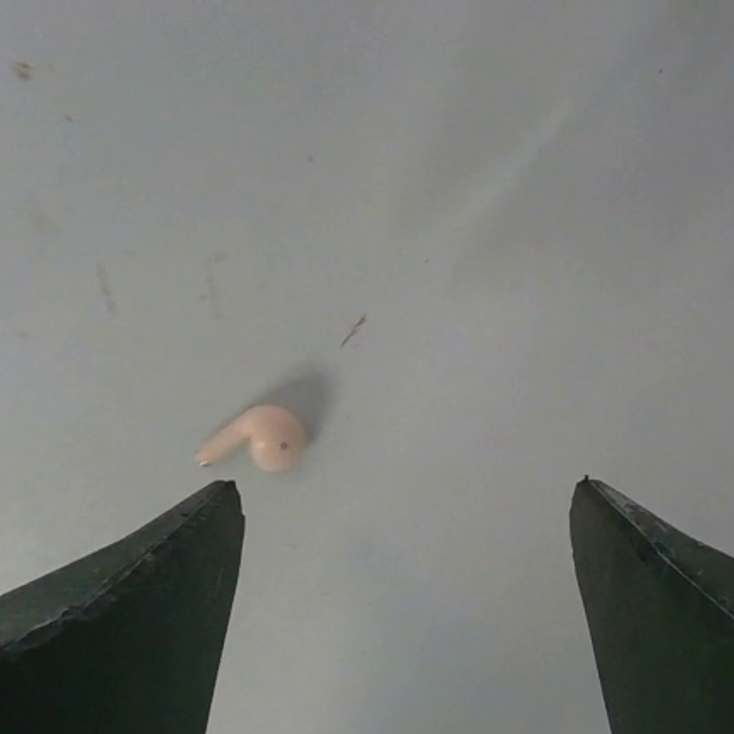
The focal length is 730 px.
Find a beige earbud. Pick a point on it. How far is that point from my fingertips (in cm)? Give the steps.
Where the fingertips would meet: at (405, 494), depth ~ 14.9 cm
Beige earbud: at (268, 428), depth ~ 20.4 cm
Forward = object depth - fingertip depth = 20.4 - 14.9 = 5.5 cm
Right of the fingertips ~ -3.8 cm
Down from the fingertips ~ -1.2 cm
Total distance = sqrt(forward**2 + right**2 + down**2) = sqrt(5.5**2 + (-3.8)**2 + (-1.2)**2) = 6.8 cm
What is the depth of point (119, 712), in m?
0.086
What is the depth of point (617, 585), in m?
0.116
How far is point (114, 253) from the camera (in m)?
0.193
